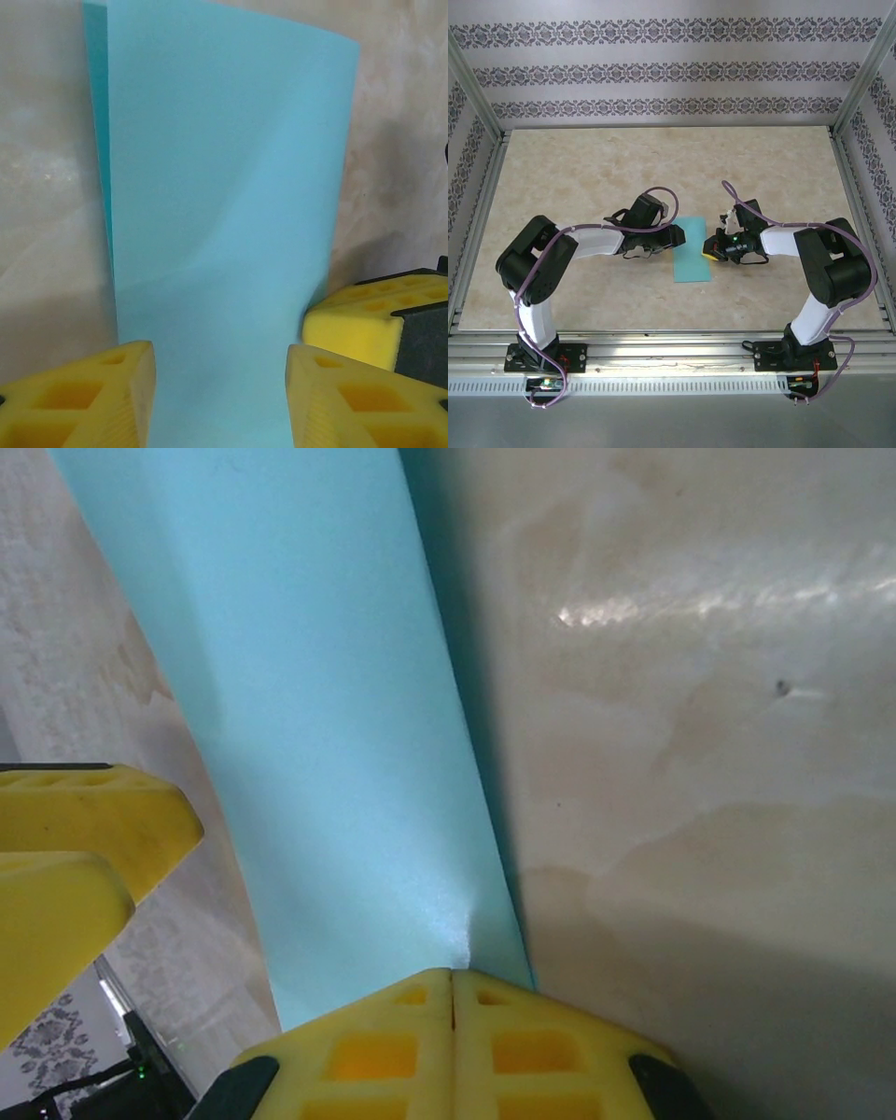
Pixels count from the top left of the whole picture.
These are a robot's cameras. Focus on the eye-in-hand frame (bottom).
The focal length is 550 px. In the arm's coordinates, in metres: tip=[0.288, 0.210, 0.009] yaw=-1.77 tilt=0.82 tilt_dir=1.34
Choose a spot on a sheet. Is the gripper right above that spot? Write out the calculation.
Sheet: pixel (310, 730)
Spot straight below the gripper: (458, 993)
Offset right in the picture: about -0.037 m
Offset up in the picture: about 0.040 m
Picture right, in the arm's axes = (cos(yaw), sin(yaw)) = (cos(-1.77), sin(-1.77)) = (-0.198, -0.980)
Picture up, in the arm's axes = (-sin(yaw), cos(yaw)) = (0.980, -0.198)
Move = offset right * picture right + offset up * picture up = -0.037 * (-0.198, -0.980) + 0.040 * (0.980, -0.198) = (0.047, 0.028) m
Target = tip + move = (0.288, 0.210) + (0.047, 0.028) = (0.335, 0.238) m
Distance to move = sqrt(0.047^2 + 0.028^2) = 0.055 m
Lined up (within 0.02 m)? 0.055 >= 0.02, so no
